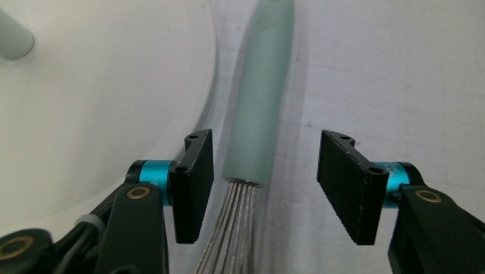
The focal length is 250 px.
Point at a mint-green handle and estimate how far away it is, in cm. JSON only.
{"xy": [248, 167], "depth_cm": 11.4}
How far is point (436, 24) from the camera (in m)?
0.167
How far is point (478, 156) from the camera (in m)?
0.148
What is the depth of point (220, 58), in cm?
15.2
